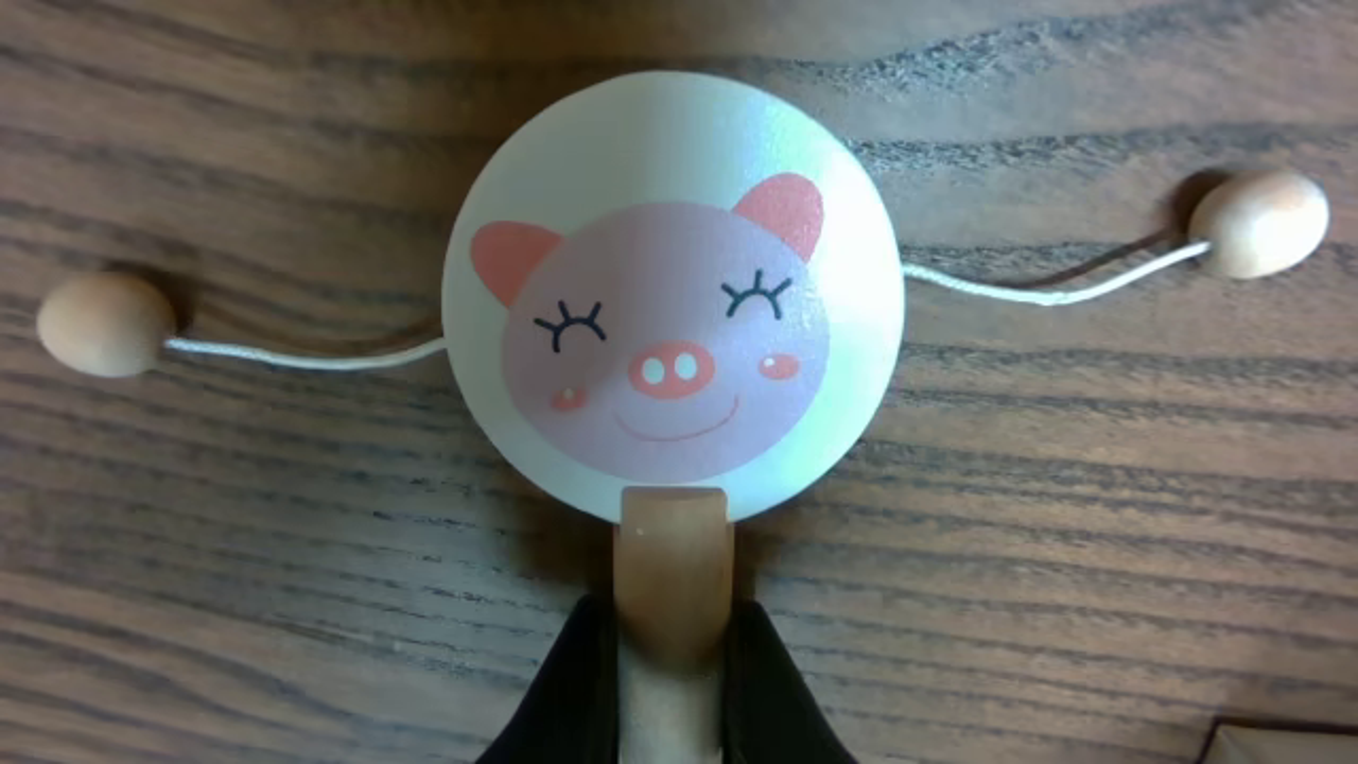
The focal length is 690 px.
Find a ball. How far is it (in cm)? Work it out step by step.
Position in the image: (107, 317)
Edge pixels: (81, 373), (129, 276)
Size in the image = √((129 - 81)² + (373 - 276)²) = 108 px
Real size ≈ 1.3 cm
Depth = focal length × real size / size in the image = 690 × 1.3 / 108 = 8.3 cm
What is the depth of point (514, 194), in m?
0.072
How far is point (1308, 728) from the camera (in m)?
0.108
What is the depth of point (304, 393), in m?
0.087
